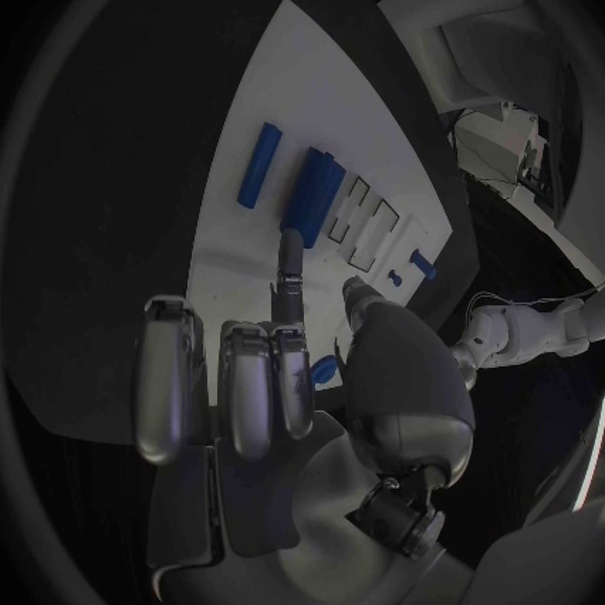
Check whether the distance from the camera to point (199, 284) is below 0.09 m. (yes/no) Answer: no
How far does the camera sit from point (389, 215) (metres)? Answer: 0.189 m
